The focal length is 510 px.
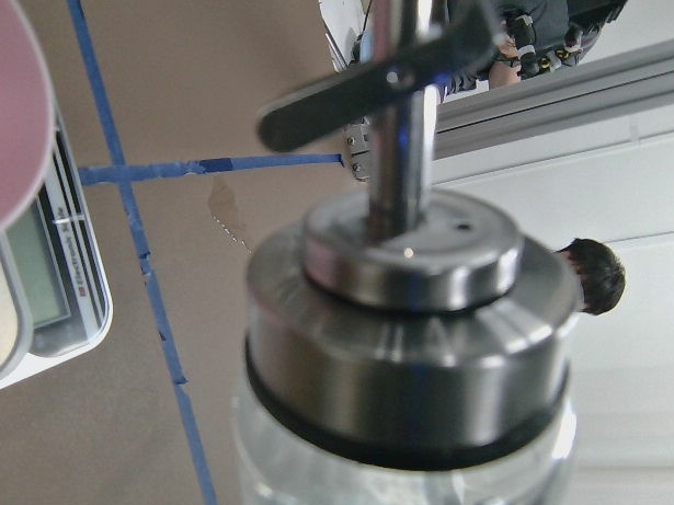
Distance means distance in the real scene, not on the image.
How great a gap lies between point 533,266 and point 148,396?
21.4cm

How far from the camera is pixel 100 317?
236mm

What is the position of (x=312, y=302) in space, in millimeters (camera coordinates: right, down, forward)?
(-8, 16, 163)

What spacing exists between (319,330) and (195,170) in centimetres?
23.5

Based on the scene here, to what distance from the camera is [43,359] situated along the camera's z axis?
207 millimetres

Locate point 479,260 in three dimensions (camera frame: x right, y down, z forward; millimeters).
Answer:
(44, 2, 156)

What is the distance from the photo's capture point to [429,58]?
13.3 centimetres

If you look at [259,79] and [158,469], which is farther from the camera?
[259,79]

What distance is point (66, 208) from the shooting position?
22.9 centimetres

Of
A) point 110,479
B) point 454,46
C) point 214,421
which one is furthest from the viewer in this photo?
point 214,421

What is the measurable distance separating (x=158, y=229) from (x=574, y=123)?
441 mm

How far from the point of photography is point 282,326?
160mm

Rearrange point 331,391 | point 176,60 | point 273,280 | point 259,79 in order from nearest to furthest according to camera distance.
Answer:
point 331,391 → point 273,280 → point 176,60 → point 259,79

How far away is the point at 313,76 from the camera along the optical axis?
1.907 ft

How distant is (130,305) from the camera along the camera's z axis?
0.921ft

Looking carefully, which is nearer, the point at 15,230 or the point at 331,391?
the point at 331,391

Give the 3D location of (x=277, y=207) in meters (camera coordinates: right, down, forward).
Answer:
(-0.053, -0.040, 0.453)

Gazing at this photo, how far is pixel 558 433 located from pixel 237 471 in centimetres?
21.9

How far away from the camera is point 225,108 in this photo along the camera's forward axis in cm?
40.2

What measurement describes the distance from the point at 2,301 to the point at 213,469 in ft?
0.616

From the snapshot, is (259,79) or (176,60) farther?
(259,79)

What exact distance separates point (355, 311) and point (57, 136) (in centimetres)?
16.8

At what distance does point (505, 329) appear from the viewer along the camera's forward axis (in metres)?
0.158
